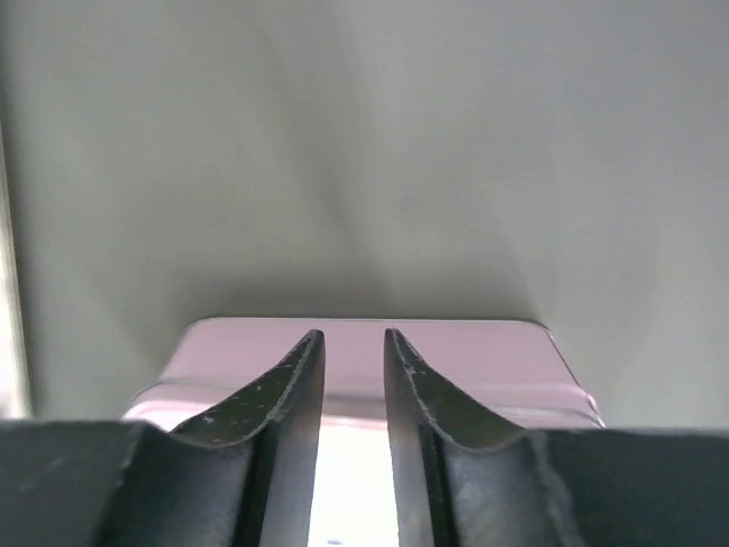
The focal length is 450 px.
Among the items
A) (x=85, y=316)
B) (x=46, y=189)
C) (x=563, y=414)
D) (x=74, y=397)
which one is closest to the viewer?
(x=563, y=414)

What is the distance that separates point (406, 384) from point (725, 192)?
177 mm

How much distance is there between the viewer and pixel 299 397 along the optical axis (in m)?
0.09

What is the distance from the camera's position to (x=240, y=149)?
17.7 centimetres

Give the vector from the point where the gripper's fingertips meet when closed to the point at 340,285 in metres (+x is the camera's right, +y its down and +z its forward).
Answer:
(-0.008, -0.016, 0.056)

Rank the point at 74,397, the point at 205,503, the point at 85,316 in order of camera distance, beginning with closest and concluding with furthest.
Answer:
1. the point at 205,503
2. the point at 85,316
3. the point at 74,397

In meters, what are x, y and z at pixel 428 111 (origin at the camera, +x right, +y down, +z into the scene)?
(0.025, -0.064, 0.170)

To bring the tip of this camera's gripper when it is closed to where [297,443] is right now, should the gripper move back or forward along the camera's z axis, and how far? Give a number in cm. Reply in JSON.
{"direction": "back", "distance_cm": 6.6}

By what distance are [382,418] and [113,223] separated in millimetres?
140

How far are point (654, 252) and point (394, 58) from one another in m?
0.14

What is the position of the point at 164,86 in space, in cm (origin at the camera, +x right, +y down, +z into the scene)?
(-7.5, -7.2, 16.6)

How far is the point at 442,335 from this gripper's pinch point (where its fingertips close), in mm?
63

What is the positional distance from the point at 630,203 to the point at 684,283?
52 mm

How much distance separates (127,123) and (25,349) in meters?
0.13

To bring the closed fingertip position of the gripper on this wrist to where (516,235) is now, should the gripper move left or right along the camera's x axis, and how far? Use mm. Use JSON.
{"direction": "right", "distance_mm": 70}

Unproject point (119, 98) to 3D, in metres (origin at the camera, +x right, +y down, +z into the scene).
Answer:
(-0.093, -0.068, 0.168)

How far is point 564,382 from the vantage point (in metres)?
0.17

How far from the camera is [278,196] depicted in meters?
0.19

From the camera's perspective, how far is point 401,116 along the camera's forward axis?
17.1 centimetres

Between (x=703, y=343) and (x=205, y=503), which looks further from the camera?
(x=703, y=343)

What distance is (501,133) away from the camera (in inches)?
6.85

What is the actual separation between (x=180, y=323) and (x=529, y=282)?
166 mm

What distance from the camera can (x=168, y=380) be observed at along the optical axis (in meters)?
0.17

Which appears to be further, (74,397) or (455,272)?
(74,397)

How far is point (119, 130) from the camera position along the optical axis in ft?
0.57

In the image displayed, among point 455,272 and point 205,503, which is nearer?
point 205,503

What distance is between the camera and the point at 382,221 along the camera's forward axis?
0.626ft
